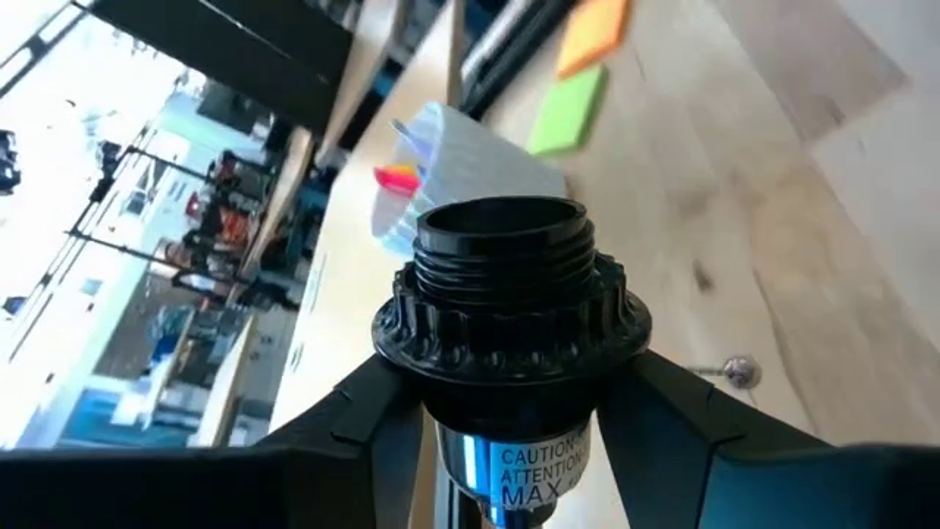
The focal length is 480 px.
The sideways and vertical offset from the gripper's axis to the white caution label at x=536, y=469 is 0.1 in right and 0.4 in down.
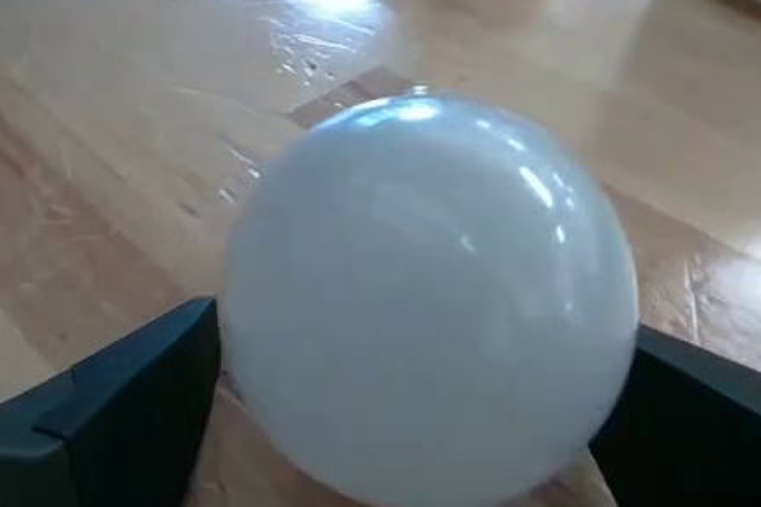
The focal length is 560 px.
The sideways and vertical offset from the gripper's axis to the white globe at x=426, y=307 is 0.0 in right and 0.8 in up.
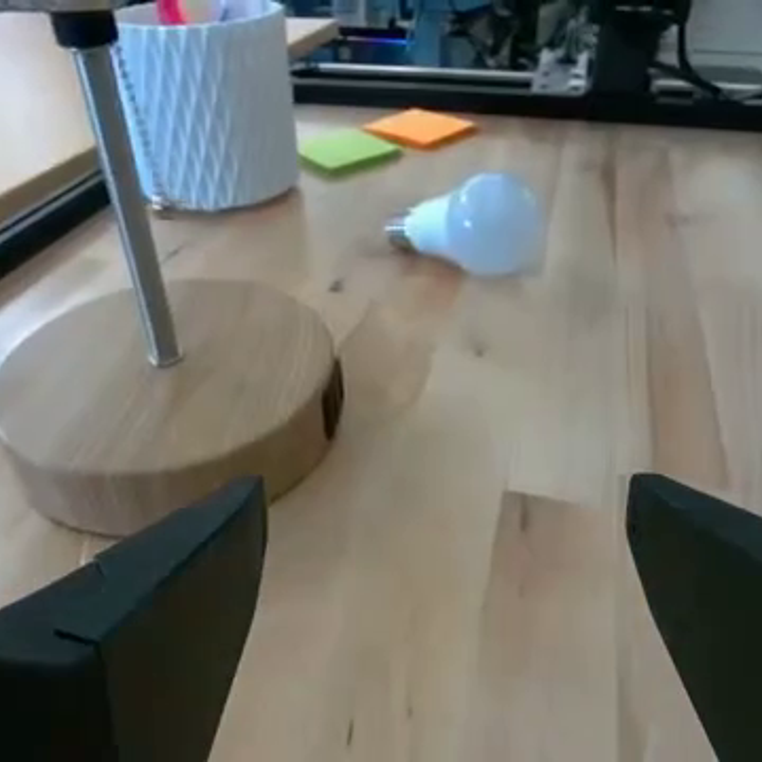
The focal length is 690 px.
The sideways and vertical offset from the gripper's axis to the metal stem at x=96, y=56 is 4.1 in left and 3.1 in up.
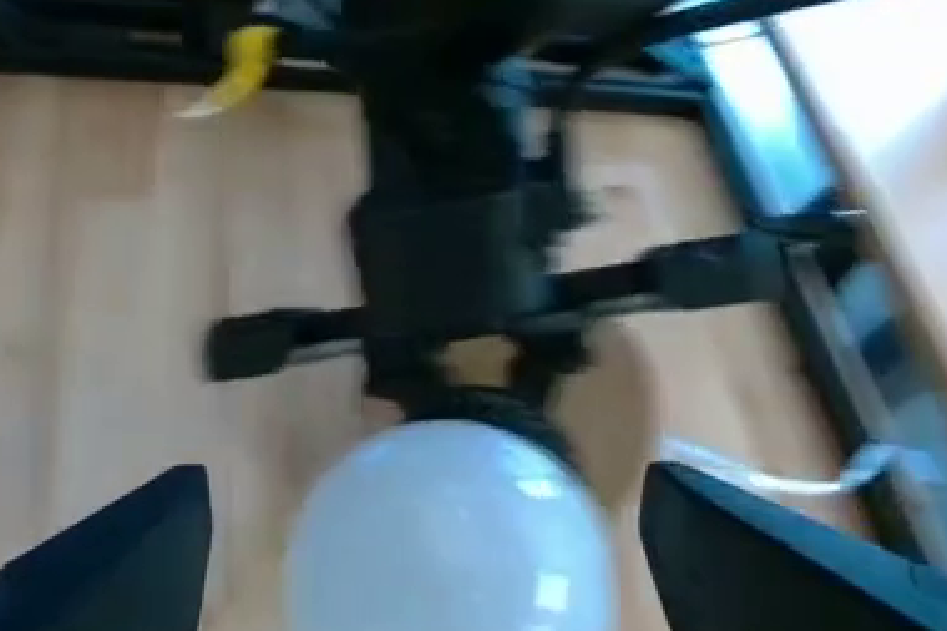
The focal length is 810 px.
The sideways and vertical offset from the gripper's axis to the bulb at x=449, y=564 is 0.3 in right and 1.2 in down.
